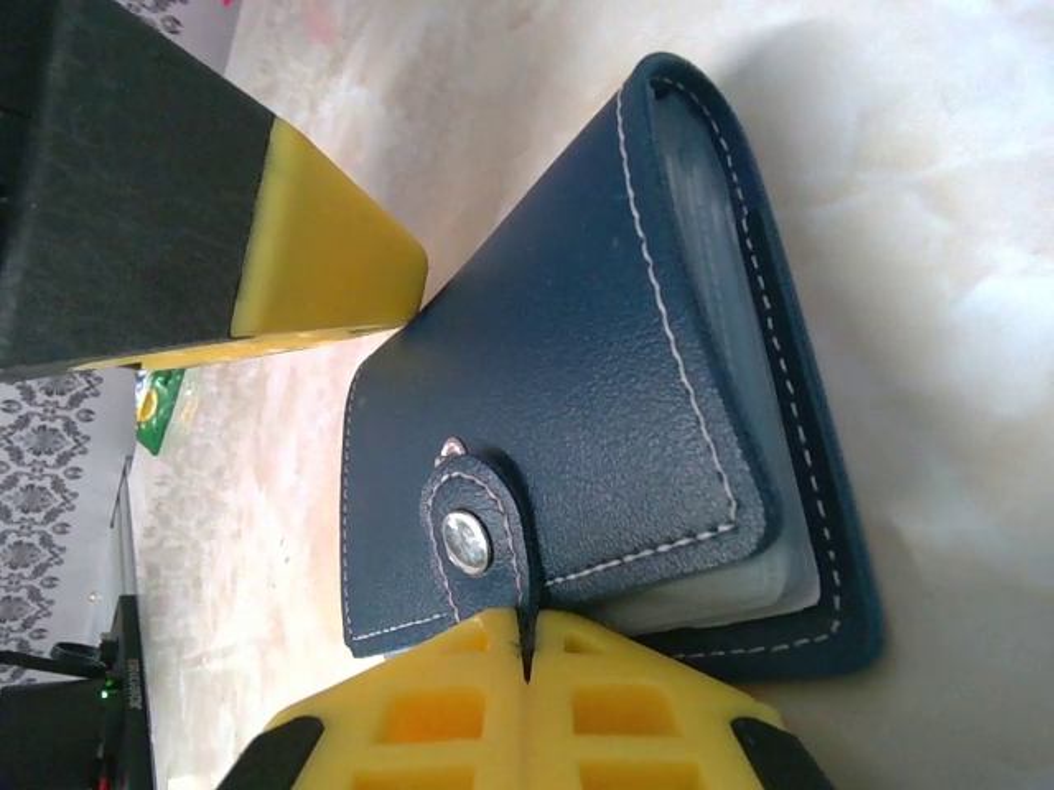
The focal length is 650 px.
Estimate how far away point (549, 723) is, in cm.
6.2
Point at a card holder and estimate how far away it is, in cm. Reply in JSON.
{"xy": [613, 357], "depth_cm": 7.7}
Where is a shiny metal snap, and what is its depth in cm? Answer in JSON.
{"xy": [466, 539], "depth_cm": 9.5}
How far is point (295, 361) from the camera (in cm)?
24.8
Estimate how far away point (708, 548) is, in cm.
6.5
